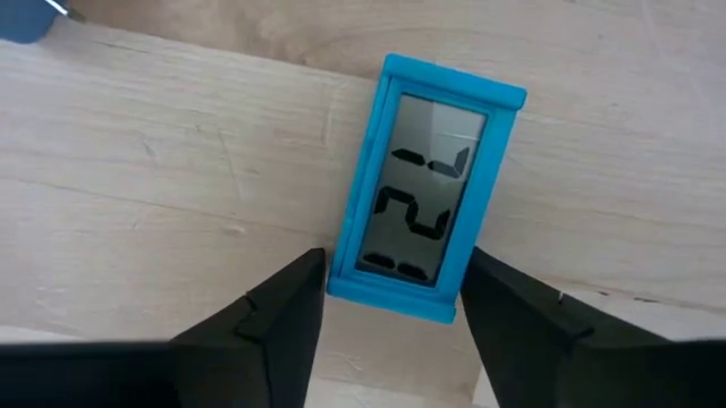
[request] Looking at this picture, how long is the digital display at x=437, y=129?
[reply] Roughly 4.5 cm at its longest.
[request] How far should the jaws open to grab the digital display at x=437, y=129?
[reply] Around 2.1 cm across.
